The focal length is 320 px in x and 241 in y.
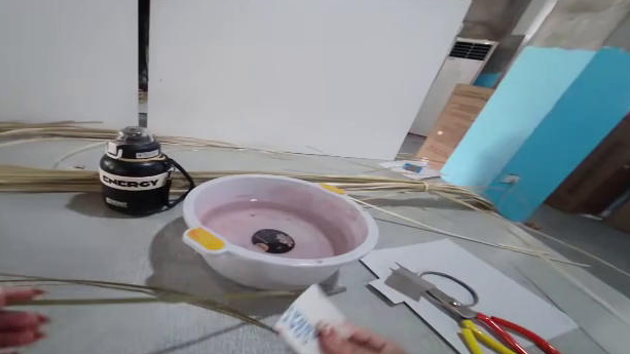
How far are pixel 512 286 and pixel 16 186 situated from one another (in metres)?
0.906

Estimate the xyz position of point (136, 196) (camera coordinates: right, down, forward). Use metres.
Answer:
(-0.298, 0.042, 0.491)

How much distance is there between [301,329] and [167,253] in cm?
30.8

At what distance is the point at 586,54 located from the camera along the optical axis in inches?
89.28

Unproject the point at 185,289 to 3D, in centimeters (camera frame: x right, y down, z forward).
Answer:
(-16.7, 19.2, 38.9)

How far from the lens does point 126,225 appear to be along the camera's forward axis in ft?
1.660

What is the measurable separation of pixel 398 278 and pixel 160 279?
354 millimetres

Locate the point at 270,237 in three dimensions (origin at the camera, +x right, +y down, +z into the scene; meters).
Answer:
(-0.076, 0.130, 0.521)

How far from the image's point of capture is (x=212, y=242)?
1.169 ft

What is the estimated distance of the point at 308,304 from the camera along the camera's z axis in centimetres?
24.2

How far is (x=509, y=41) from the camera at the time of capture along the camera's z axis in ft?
21.874

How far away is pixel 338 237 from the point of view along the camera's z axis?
54.8 cm

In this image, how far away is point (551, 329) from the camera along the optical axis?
53.1 cm

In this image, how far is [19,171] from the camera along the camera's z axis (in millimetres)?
503

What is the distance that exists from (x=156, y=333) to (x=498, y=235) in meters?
0.731

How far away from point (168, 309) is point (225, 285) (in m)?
0.081

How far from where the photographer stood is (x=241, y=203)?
58.9cm
